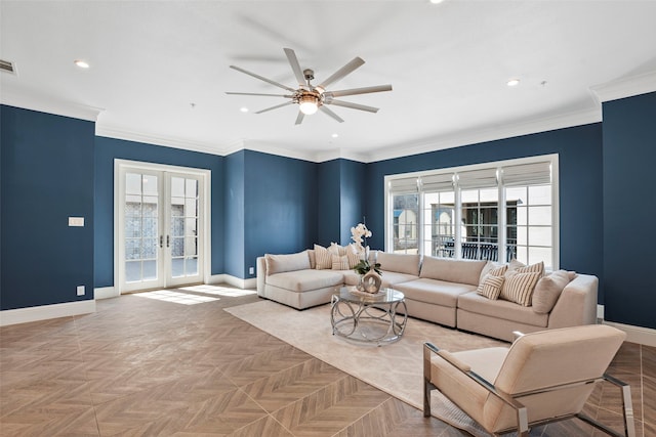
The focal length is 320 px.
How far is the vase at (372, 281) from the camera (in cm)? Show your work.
Endpoints: (370, 269), (370, 294)
True size: about 30.1 cm
Size in the image = 294 - 269 = 25 px
Distance = focal length * true size / size in the image = 320 * 30.1 / 25 = 385.3 cm
